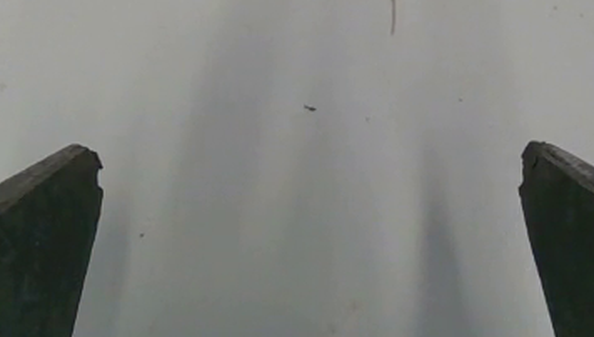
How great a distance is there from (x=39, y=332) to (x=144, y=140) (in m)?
0.122

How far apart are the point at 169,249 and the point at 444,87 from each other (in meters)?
0.103

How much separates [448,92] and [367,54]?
0.031 metres

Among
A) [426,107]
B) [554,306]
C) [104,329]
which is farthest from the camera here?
[426,107]

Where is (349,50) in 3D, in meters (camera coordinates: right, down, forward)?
(0.018, -0.041, 0.247)

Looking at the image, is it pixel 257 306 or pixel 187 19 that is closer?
pixel 257 306

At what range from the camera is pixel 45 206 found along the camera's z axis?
0.121m

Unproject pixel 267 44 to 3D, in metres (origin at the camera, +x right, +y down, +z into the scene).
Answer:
(-0.010, -0.044, 0.250)

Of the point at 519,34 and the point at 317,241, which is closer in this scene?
the point at 317,241

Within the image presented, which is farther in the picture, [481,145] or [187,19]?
[187,19]

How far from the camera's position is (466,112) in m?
0.235

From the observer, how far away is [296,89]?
242 mm

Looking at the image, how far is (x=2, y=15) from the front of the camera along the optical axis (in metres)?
0.261

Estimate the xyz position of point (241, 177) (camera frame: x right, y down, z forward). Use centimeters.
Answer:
(-1.8, 0.2, 23.0)

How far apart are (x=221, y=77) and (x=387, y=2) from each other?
6.6cm

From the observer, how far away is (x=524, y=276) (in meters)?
0.213

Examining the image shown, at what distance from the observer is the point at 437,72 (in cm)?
24.1

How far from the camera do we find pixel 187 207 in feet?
0.746

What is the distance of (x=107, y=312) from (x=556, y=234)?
13.6 centimetres

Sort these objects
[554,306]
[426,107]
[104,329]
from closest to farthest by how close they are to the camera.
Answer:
[554,306] → [104,329] → [426,107]

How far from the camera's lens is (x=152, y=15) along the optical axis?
25.7 centimetres

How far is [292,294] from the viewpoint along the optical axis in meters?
0.215

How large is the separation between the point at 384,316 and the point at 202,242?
5.8cm
